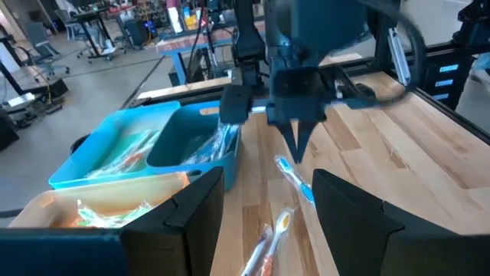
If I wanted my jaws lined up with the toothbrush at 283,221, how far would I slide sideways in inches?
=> 1.6 inches to the right
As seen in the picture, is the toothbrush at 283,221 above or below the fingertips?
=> below
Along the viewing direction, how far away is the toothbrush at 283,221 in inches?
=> 13.6 inches
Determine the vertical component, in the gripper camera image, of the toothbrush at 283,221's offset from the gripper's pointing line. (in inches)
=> 6.7 inches down
